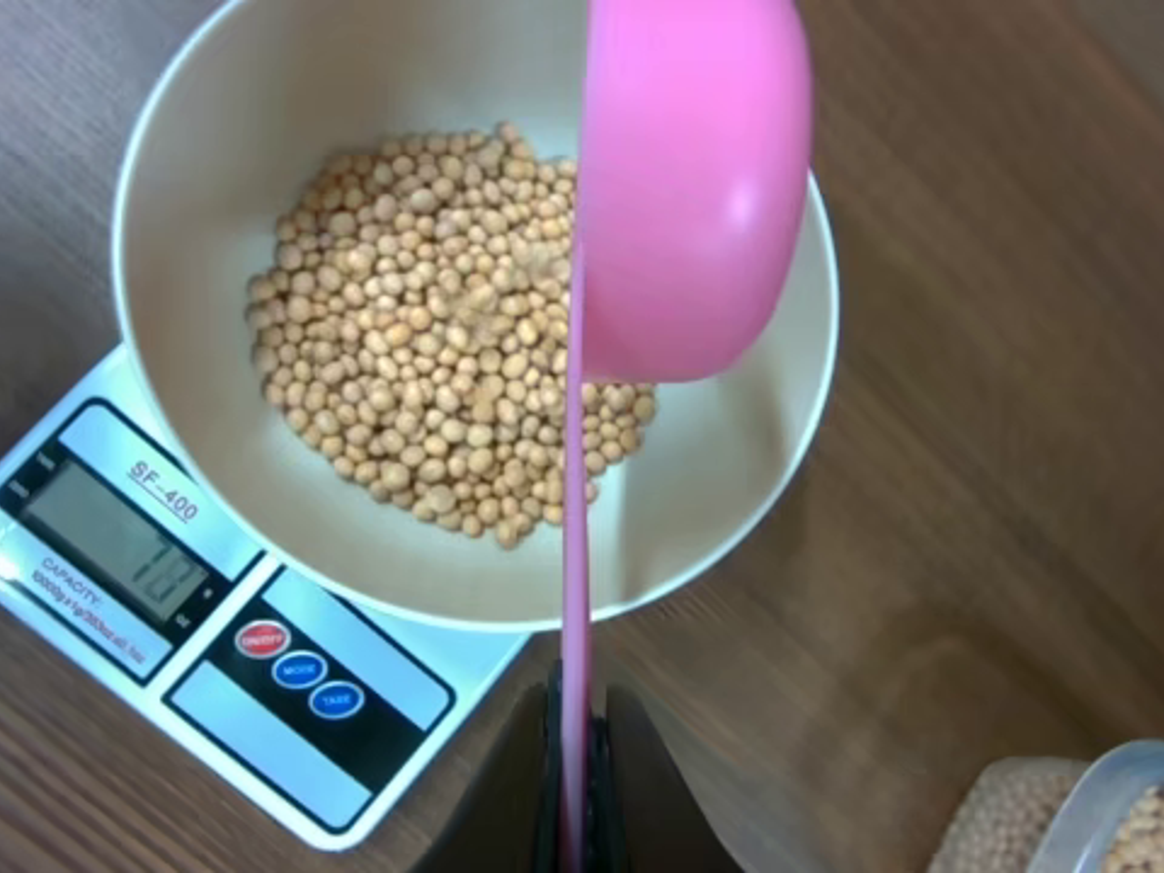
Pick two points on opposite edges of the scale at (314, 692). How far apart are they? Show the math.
Real size ≈ 15.2 cm
Opposite edges: (25, 437), (435, 754)
Size in the image = √((435 - 25)² + (754 - 437)²) = 518 px
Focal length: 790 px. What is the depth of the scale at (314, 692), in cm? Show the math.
Distance = focal length · real size / size in the image = 790 · 15.2 / 518 = 23.2 cm
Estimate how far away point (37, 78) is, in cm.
25.4
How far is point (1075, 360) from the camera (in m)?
0.354
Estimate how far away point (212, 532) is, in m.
0.232
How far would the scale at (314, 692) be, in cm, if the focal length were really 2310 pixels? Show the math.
Distance = focal length · real size / size in the image = 2310 · 15.2 / 518 = 67.8 cm
